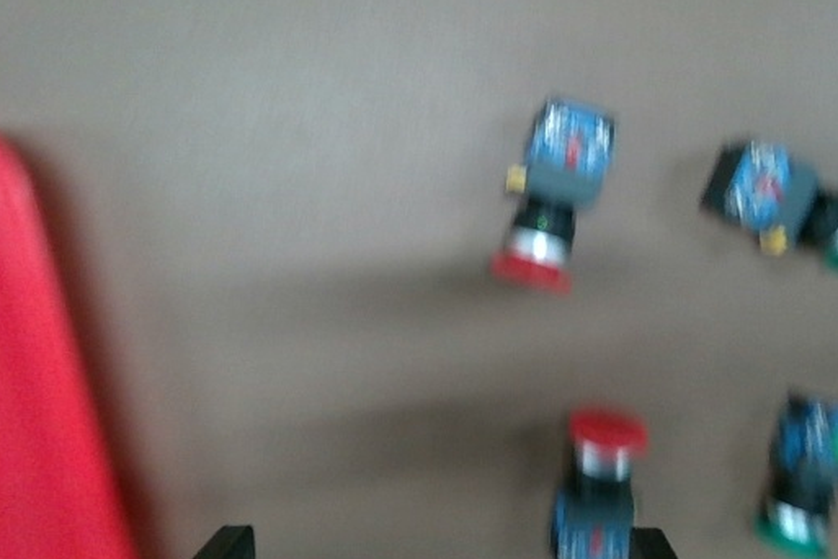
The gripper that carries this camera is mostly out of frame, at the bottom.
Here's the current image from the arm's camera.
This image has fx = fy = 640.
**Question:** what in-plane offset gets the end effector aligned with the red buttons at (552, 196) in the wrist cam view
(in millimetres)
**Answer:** 40 millimeters right and 97 millimeters up, then it's aligned.

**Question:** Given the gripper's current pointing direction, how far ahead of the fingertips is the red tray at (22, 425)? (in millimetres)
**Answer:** The red tray at (22, 425) is 117 millimeters ahead.

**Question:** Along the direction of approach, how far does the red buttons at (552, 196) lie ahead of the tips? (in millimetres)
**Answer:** 116 millimeters along the approach axis.

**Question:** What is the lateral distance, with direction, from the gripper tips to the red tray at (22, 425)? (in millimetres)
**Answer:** 197 millimeters left to line up with the red tray at (22, 425).

